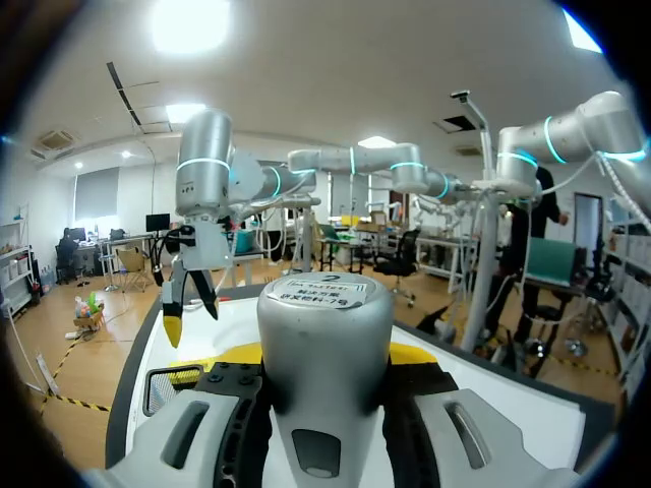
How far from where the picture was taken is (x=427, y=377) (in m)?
0.065

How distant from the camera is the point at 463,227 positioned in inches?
124.44

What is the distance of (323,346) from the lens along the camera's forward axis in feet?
0.200

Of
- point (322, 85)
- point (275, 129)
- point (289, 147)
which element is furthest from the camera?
point (289, 147)

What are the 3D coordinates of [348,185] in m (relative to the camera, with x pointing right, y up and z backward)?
(0.445, 1.684, -5.281)

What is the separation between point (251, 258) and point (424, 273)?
332.0 centimetres

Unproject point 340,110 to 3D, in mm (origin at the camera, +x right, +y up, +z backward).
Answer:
(140, 2113, -2713)

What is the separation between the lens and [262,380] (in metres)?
0.068

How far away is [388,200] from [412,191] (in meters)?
5.194

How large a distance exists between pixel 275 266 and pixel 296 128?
267.4 centimetres

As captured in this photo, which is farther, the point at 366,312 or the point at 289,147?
the point at 289,147

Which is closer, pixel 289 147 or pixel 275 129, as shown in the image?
pixel 275 129

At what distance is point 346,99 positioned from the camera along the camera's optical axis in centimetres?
236.5

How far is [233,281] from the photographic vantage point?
249.4 cm

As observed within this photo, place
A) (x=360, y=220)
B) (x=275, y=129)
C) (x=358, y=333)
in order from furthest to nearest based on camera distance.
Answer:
1. (x=360, y=220)
2. (x=275, y=129)
3. (x=358, y=333)

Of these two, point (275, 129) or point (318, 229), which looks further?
point (275, 129)

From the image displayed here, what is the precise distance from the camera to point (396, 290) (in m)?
2.673

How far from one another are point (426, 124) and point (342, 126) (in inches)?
56.90

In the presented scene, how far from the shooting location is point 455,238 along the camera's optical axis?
3.071 metres

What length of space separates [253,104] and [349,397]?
10.988 feet

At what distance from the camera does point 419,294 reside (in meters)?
2.783

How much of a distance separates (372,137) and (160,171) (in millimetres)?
4665

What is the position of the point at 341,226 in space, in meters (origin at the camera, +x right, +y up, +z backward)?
(0.256, 0.630, -5.269)
